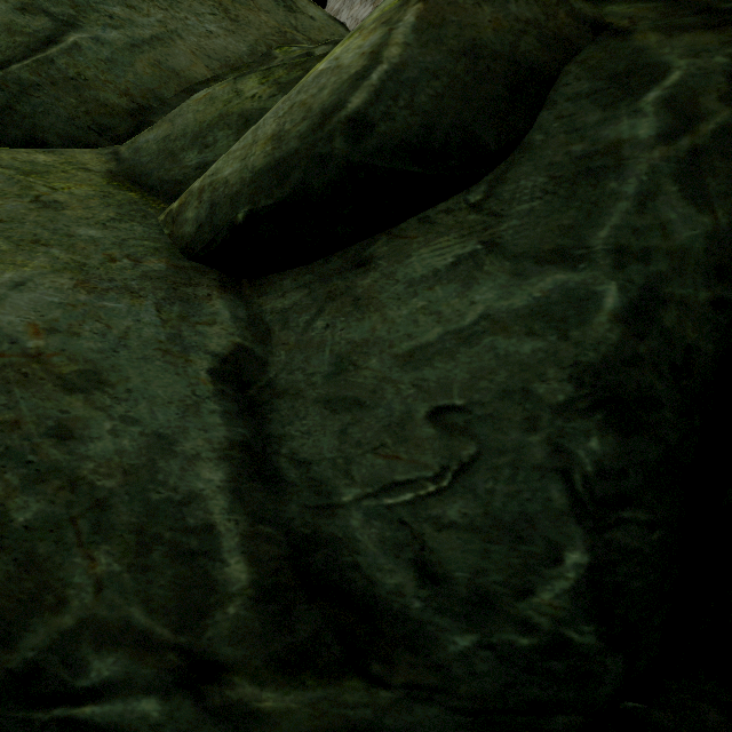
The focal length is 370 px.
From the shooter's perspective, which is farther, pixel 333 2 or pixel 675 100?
pixel 333 2

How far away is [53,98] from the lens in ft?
5.50

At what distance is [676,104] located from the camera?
671 millimetres

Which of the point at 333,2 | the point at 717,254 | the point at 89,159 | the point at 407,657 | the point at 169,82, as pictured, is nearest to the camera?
the point at 407,657

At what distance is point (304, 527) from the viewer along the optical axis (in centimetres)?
75

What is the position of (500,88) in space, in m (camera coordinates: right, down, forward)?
(0.28, -0.58, 0.77)

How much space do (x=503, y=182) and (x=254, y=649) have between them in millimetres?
1005

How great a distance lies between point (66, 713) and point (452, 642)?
622mm

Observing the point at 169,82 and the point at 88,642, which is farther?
the point at 169,82

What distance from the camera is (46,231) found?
99 cm

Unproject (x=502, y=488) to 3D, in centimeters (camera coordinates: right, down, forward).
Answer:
(24, 21, 64)

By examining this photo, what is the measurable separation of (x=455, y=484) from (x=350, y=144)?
72cm

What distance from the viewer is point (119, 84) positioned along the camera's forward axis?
179 centimetres

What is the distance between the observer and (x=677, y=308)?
660 mm

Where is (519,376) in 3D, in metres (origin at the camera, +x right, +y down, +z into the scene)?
(0.28, 0.02, 0.67)

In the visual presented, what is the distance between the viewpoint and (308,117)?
0.82 metres

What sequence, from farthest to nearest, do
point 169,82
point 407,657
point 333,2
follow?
point 333,2 → point 169,82 → point 407,657

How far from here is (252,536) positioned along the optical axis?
0.73 meters

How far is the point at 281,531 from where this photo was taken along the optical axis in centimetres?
75

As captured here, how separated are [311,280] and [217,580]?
0.66 meters

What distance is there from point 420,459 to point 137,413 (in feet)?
1.97

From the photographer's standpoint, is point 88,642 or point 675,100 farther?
point 675,100

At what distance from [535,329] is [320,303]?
0.47 m
